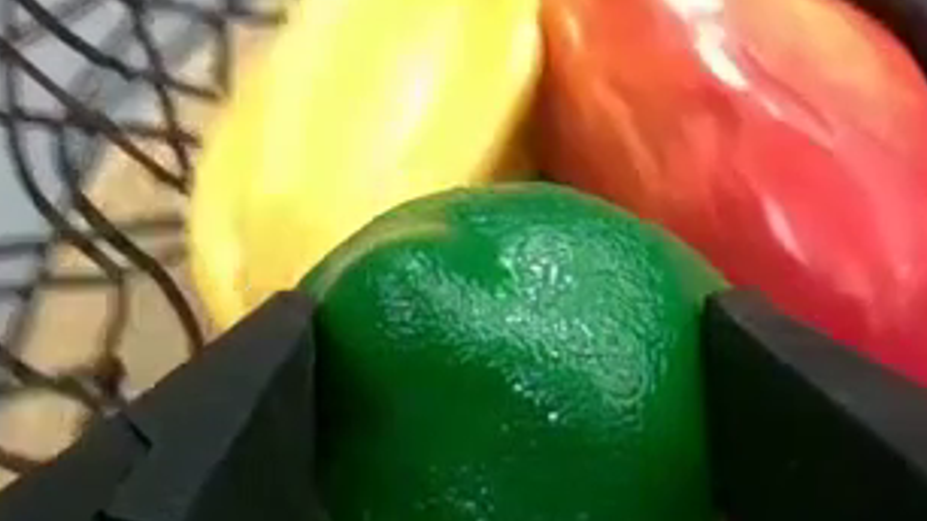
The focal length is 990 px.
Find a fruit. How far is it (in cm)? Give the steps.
Location: (380, 104)
Endpoints: (195, 180), (535, 6)
Apparent size = sqrt((535 - 195)**2 + (180 - 6)**2) = 382 px
Physical size ~ 7.1 cm
Distance from the camera = focal length * physical size / apparent size = 990 * 7.1 / 382 = 18.4 cm
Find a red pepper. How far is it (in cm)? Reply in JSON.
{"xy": [743, 116], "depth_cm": 15.4}
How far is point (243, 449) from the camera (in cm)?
7.4
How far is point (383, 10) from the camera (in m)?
0.187
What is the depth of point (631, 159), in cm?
16.3
